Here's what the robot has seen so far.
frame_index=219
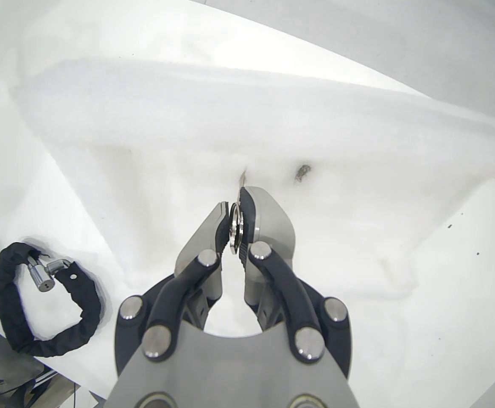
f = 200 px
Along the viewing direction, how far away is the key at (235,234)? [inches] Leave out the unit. 4.0
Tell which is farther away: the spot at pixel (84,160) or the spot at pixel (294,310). spot at pixel (84,160)
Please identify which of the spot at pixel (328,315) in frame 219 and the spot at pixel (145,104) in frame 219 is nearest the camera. spot at pixel (328,315) in frame 219
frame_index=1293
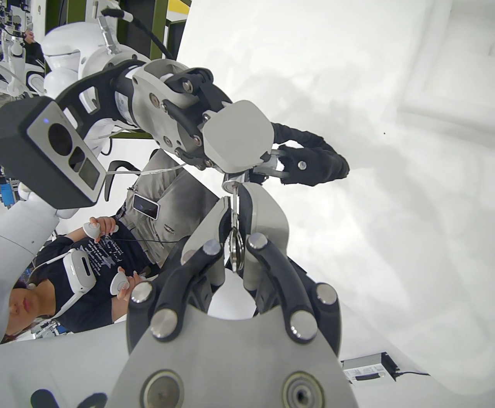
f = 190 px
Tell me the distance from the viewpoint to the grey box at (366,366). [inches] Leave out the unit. 36.2
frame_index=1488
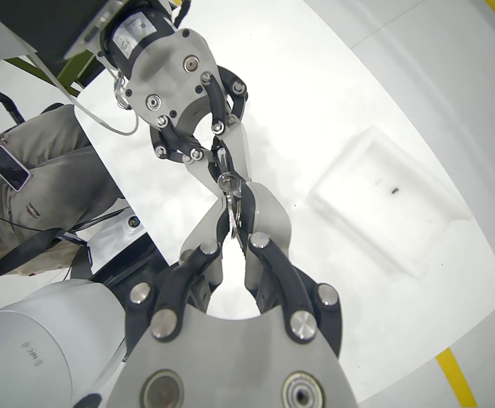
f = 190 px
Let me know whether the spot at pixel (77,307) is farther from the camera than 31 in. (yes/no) no
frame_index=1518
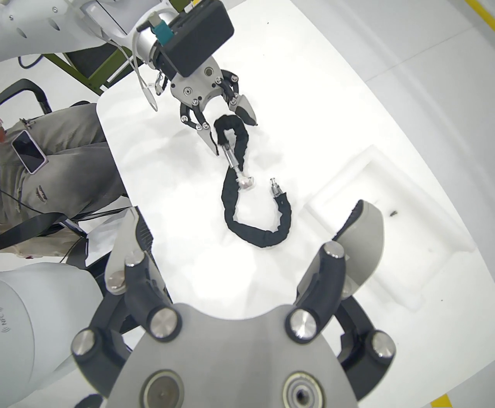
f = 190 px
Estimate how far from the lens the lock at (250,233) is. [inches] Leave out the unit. 14.8
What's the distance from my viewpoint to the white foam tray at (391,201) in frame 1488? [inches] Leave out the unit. 13.8
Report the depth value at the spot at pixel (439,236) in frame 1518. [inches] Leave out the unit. 12.3
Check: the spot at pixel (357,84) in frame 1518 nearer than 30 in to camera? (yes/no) yes
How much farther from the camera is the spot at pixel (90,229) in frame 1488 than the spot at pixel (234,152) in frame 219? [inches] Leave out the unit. 21.8
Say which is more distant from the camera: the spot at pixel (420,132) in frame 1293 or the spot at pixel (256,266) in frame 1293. spot at pixel (420,132) in frame 1293
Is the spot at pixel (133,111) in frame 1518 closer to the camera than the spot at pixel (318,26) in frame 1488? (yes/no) no
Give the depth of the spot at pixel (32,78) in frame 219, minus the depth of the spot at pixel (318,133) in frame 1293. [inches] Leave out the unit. -4.9
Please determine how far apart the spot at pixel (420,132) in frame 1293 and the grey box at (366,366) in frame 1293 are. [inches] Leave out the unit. 50.8
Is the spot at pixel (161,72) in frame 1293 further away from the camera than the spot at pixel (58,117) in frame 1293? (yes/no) yes
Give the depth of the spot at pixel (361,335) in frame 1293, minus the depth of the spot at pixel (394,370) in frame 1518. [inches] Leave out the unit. 26.2
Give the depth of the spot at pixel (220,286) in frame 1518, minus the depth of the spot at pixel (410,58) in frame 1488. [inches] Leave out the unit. -20.5
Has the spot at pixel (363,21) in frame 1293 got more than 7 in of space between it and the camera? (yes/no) yes
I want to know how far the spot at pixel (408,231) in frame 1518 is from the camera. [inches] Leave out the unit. 12.8
